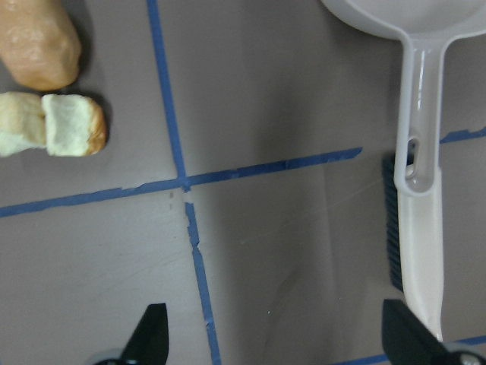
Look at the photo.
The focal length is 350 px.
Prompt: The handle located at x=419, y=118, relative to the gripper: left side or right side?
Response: It's right for the handle located at x=419, y=118.

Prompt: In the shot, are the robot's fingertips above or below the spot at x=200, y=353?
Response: The robot's fingertips appear above the spot at x=200, y=353 in the shot.

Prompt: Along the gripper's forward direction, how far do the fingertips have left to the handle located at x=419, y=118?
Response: About 5.4 inches.

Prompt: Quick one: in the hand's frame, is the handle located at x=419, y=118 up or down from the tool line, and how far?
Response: Go 3.8 inches up.

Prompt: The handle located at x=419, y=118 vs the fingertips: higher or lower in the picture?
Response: In the picture, the handle located at x=419, y=118 appears higher than the fingertips.

